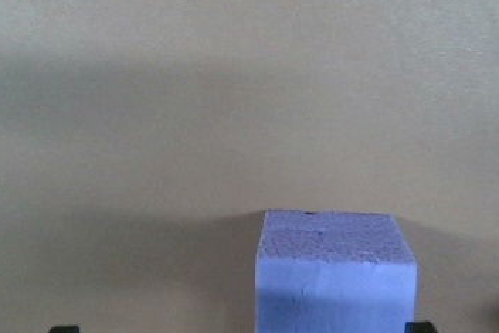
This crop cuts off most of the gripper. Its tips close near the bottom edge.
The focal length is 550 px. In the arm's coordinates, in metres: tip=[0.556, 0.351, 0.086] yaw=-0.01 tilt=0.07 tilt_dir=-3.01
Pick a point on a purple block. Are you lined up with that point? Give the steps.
Purple block: pixel (336, 271)
Going straight down, the gripper lands at: (257, 283)
Gap right in the image ≈ 0.029 m
Gap up in the image ≈ 0.005 m
Image right, in the arm's axes = (cos(yaw), sin(yaw)) = (cos(-0.01), sin(-0.01)) = (1.000, -0.010)
Image up, in the arm's axes = (-sin(yaw), cos(yaw)) = (0.010, 1.000)
Move = gap right × image right + gap up × image up = 0.029 × (1.000, -0.010) + 0.005 × (0.010, 1.000) = (0.029, 0.005) m
Target = tip + move = (0.556, 0.351) + (0.029, 0.005) = (0.585, 0.356) m
Distance to move = √(0.029² + 0.005²) = 0.029 m
Lined up (within 0.02 m)? 0.029 ≥ 0.02, so no
